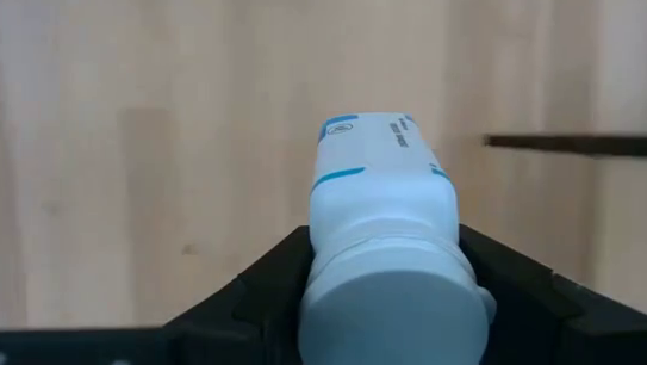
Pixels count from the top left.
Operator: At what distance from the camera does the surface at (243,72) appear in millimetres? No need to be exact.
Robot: around 339 millimetres
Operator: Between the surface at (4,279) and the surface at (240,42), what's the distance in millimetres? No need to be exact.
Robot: around 303 millimetres
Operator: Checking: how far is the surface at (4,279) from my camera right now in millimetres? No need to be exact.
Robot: around 364 millimetres
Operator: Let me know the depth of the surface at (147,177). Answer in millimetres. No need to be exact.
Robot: around 351 millimetres
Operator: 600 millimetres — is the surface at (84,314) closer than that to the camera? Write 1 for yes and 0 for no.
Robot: 1
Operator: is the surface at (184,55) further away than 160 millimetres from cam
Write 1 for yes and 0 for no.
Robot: 1
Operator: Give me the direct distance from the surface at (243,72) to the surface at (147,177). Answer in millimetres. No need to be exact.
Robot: around 126 millimetres
